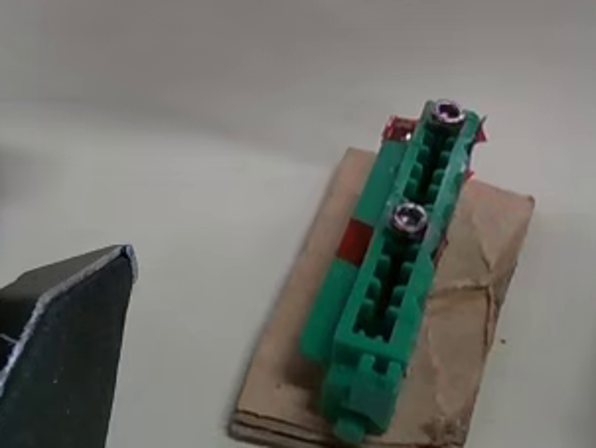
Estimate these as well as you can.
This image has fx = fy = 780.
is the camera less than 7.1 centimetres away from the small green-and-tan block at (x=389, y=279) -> No
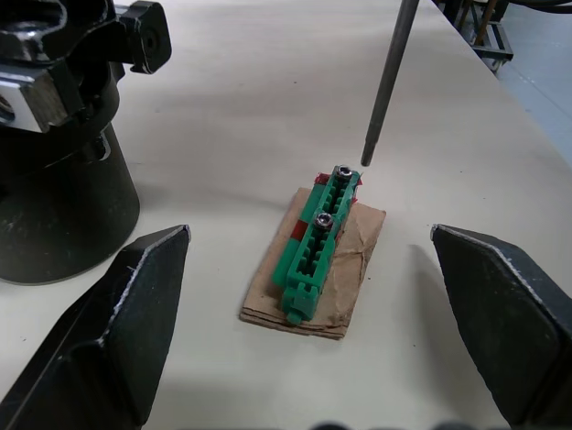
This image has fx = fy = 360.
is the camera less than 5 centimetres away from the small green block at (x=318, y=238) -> No
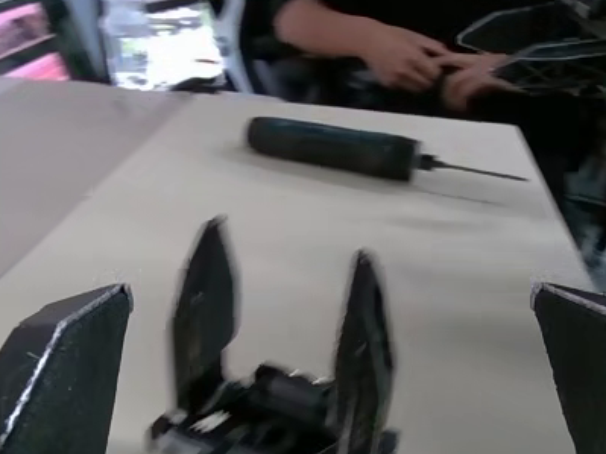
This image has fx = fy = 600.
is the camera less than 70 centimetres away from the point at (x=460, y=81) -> No
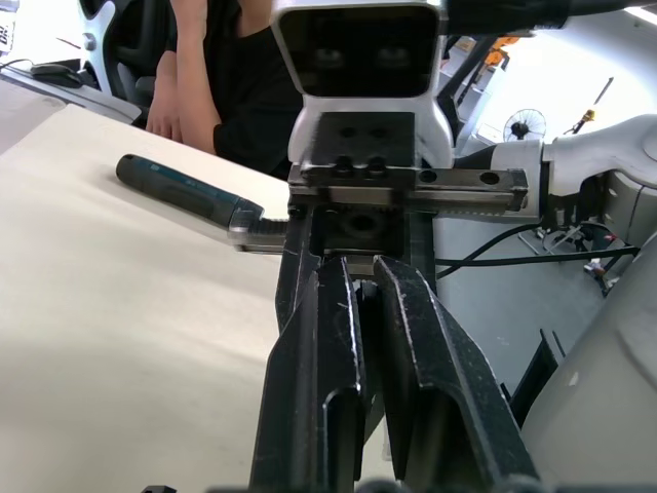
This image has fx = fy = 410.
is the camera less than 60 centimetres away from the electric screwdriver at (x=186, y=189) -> Yes
